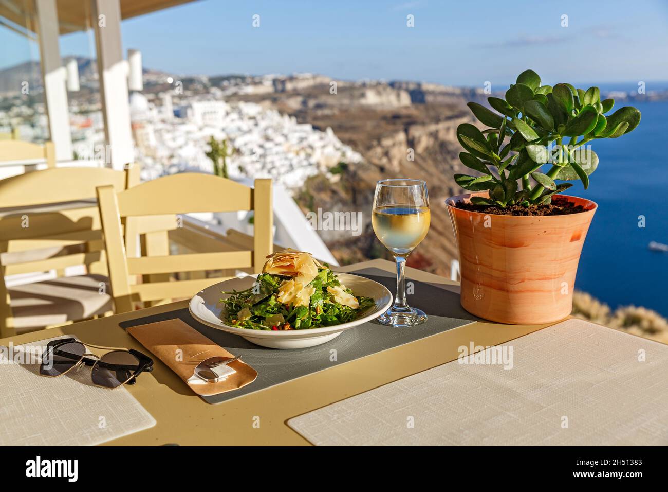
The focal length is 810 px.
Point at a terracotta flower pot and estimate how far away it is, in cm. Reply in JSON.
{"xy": [519, 262], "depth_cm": 103.5}
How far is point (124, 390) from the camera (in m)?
0.90
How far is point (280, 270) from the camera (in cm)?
97.9
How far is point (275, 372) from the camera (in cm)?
92.3
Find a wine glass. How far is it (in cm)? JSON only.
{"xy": [401, 237], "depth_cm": 103.6}
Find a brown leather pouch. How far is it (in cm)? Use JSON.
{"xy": [189, 354], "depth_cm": 96.4}
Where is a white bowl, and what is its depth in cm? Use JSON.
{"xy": [288, 337], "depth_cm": 93.6}
